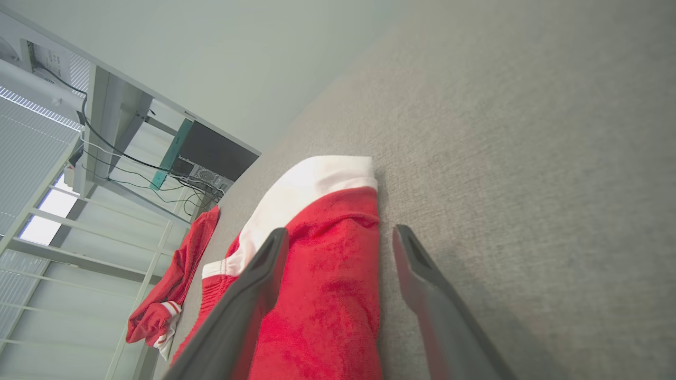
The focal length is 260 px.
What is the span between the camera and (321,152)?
27.3 centimetres

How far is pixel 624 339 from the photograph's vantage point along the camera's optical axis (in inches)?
2.75

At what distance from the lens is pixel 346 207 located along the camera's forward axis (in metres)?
0.150

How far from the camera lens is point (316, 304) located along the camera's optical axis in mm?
122

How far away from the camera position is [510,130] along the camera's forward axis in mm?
124

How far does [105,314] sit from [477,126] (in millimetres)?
2193

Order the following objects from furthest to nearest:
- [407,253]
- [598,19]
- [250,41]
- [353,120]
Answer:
[250,41]
[353,120]
[598,19]
[407,253]

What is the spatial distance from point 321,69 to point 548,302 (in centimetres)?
64.2

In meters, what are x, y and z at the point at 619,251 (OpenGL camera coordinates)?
(0.089, -0.019, -0.078)

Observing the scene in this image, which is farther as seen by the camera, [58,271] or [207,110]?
[58,271]

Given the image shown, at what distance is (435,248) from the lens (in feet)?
0.410

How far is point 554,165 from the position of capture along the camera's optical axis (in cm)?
10.3

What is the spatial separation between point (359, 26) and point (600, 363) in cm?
61.5

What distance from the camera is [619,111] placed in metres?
0.094

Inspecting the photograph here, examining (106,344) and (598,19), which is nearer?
(598,19)

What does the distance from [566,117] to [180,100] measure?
2.660 ft

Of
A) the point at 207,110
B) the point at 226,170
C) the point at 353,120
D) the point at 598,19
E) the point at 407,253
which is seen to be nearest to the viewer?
the point at 407,253

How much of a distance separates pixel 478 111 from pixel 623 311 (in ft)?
0.349

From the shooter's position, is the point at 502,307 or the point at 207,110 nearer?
the point at 502,307

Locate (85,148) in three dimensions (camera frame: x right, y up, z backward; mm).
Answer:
(-891, 146, -895)

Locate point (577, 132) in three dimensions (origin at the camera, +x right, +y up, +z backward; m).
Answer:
(0.097, 0.023, -0.102)

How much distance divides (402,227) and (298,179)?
86 mm

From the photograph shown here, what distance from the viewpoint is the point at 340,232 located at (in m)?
0.140
